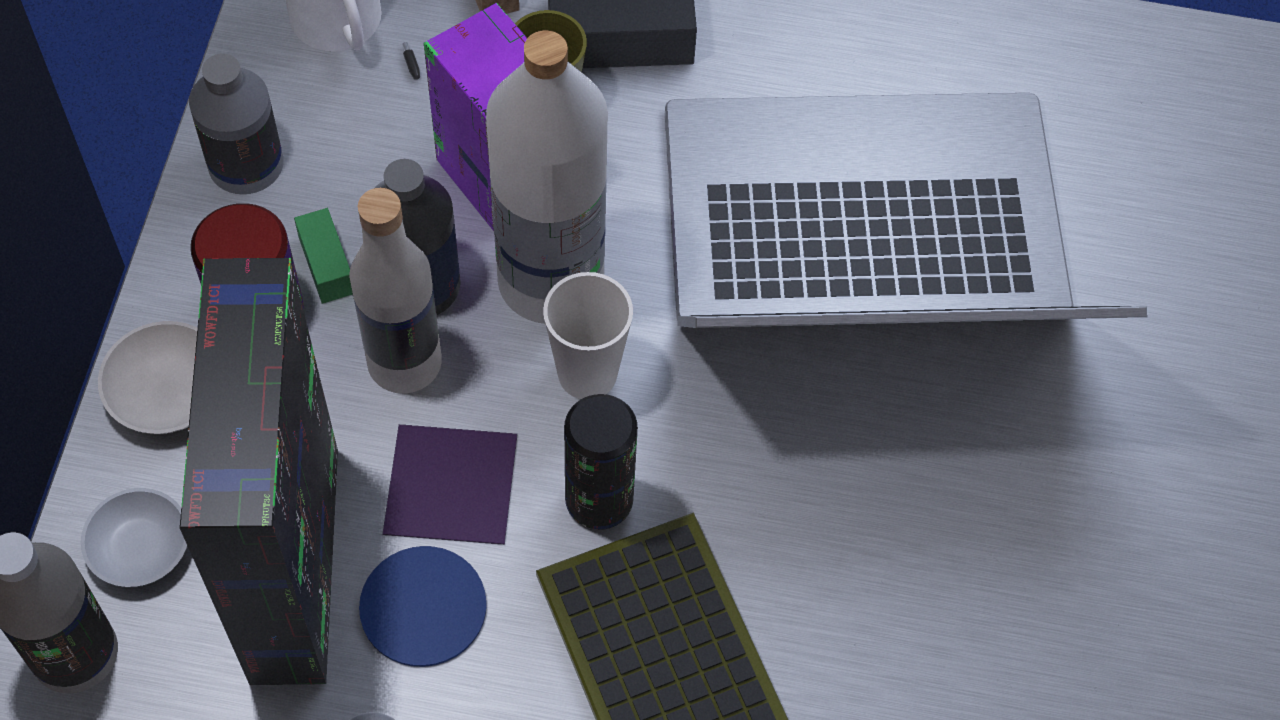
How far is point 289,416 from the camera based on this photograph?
1.293m

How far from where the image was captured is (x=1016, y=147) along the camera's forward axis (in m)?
1.703

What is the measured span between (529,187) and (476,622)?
12.95 inches

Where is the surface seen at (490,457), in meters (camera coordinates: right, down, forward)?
(-0.117, 0.076, 1.562)

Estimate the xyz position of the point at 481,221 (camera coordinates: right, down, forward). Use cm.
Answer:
(-13.3, -11.6, 166.7)

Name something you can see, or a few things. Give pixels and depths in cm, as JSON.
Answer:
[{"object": "bowl", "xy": [133, 537], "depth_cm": 152.0}, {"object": "can", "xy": [600, 461], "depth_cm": 142.5}]

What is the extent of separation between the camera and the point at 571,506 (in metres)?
1.521

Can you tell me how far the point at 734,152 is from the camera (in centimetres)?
169.3

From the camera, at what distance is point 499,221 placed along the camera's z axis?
1523 mm

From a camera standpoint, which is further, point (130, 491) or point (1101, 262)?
point (1101, 262)

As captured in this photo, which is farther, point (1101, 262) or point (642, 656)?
point (1101, 262)

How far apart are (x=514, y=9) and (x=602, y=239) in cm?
30.8

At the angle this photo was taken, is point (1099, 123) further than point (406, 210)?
Yes

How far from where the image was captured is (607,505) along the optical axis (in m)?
1.495

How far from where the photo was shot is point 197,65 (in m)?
2.789

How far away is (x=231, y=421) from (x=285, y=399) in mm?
42

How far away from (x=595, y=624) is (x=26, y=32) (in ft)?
3.567

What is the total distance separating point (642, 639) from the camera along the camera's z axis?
1.480m
